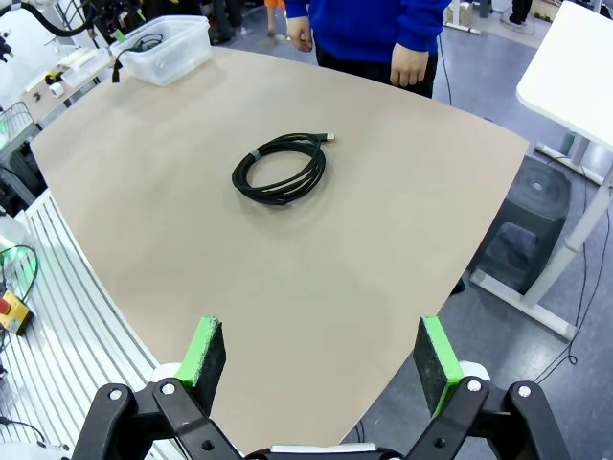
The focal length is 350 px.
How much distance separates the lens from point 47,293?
655 mm

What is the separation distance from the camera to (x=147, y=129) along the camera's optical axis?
671mm

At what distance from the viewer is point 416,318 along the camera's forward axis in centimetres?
35.5

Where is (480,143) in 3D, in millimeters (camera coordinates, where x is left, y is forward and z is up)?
(-272, 488, 149)

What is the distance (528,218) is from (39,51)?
10.558 feet

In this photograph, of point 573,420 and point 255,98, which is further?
point 573,420

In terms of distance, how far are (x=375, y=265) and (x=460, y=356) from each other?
36.69 inches

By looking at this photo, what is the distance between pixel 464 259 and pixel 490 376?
0.925 m

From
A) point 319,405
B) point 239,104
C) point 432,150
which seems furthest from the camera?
point 239,104

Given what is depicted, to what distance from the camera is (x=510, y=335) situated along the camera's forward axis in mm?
1101

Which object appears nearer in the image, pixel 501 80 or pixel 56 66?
pixel 56 66

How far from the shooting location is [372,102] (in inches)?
23.01

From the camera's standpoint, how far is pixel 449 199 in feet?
1.433

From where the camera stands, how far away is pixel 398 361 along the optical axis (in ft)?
1.089

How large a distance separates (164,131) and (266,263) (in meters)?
0.415

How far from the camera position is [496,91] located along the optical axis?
2.032 metres

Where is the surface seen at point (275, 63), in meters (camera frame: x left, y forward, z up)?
(0.076, 0.734, 0.403)

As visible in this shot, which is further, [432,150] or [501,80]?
[501,80]

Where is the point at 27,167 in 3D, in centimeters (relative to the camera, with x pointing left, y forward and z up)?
(195.1, 180.0, 48.7)

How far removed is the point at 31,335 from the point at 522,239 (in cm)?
163.6

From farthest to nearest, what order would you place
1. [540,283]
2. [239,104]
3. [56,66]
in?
[56,66]
[540,283]
[239,104]

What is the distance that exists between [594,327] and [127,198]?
5.263 ft

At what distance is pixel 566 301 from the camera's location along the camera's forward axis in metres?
1.111
